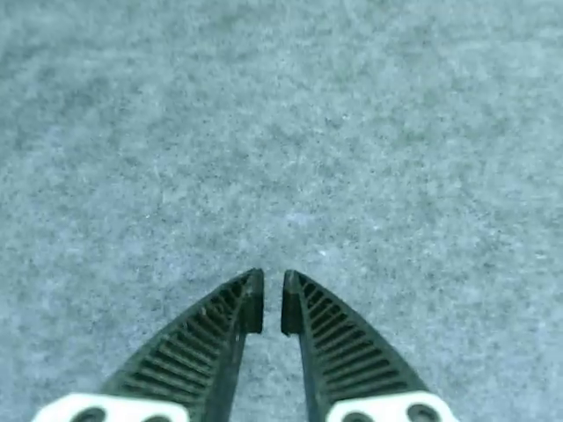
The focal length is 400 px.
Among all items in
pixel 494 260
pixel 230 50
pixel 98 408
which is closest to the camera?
pixel 98 408

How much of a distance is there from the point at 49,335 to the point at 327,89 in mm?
131

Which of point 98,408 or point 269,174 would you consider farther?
point 269,174

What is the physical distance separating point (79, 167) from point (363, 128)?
10.6 cm

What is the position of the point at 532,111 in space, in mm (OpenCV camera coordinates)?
(87, -37, 144)

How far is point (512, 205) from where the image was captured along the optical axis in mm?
138

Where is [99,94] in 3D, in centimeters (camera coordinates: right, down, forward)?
(-7.4, -4.5, 15.3)

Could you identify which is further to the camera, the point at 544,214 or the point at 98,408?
the point at 544,214

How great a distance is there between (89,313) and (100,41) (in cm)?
10.5

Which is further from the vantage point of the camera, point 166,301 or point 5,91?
point 5,91

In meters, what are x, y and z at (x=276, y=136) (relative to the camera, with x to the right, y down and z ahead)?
(-0.006, -0.028, 0.147)

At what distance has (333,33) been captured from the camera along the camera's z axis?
0.155 meters

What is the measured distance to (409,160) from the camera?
0.142 meters

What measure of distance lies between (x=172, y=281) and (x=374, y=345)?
75 mm

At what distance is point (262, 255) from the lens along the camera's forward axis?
137mm

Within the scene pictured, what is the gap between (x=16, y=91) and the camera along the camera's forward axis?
155mm

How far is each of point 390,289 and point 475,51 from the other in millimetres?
95

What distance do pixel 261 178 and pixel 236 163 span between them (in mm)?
11

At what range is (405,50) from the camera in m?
0.152

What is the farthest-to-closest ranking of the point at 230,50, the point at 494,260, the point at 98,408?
the point at 230,50 > the point at 494,260 > the point at 98,408

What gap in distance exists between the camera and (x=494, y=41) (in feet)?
0.494

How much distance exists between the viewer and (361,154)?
143 millimetres

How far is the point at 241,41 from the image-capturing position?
0.510 feet
